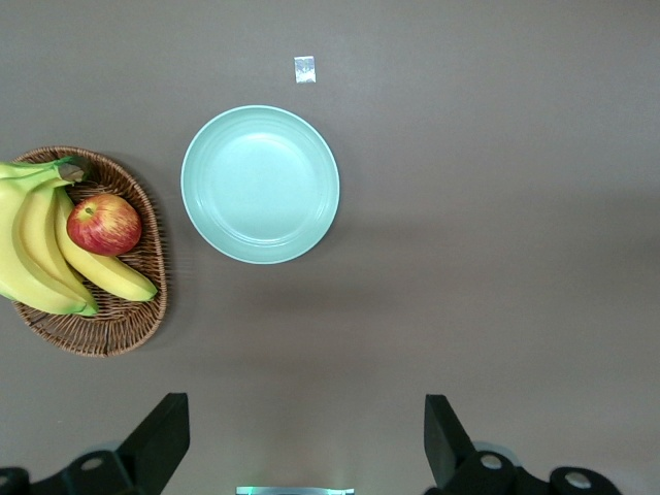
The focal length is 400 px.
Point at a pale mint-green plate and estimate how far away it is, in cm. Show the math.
Pixel: (260, 185)
Edge pixels: (180, 184), (339, 184)
Span in the image = 339 - 180 = 159 px
Physical span: about 19.9 cm
Depth = focal length * physical span / span in the image = 400 * 19.9 / 159 = 50.1 cm
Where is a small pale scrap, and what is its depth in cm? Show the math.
Pixel: (305, 70)
Edge pixels: (304, 57), (306, 83)
Span in the image = sqrt((306 - 304)^2 + (83 - 57)^2) = 26 px
Physical span: about 3.0 cm
Depth = focal length * physical span / span in the image = 400 * 3.0 / 26 = 46.2 cm
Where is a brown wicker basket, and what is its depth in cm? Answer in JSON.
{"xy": [124, 321], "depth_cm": 56.1}
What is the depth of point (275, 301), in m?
0.567
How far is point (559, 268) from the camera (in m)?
0.562
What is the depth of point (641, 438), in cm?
63.6
